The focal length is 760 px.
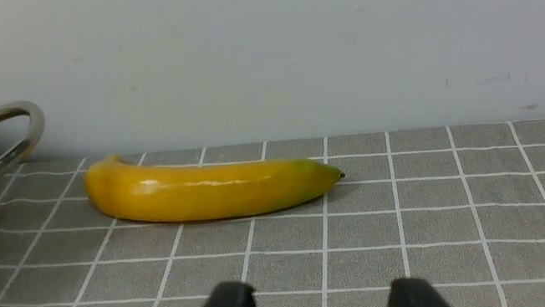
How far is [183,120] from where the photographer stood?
620 millimetres

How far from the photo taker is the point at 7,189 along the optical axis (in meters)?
0.593

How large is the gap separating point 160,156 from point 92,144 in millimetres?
62

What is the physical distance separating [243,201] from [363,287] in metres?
0.109

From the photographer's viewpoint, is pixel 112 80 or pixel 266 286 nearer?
pixel 266 286

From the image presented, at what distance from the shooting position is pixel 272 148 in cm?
60.8

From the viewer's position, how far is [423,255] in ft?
1.493

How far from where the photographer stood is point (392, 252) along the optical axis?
0.462m

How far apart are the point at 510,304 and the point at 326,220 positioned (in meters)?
0.136

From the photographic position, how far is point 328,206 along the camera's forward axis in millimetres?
516

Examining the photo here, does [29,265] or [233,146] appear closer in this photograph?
[29,265]

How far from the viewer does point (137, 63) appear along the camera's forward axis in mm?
597

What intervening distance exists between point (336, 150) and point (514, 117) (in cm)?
14.8

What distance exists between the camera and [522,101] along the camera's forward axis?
59.8cm

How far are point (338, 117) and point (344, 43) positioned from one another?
0.211 ft

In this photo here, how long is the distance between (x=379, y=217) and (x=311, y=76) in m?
0.147

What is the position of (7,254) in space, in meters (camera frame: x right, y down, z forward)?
(-0.175, 0.067, 0.510)

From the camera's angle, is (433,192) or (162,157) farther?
(162,157)

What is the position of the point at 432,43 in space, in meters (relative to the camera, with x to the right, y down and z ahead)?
(0.123, -0.084, 0.578)

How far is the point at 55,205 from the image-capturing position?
22.13 inches

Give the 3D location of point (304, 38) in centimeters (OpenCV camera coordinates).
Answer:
(2.5, -8.9, 57.9)
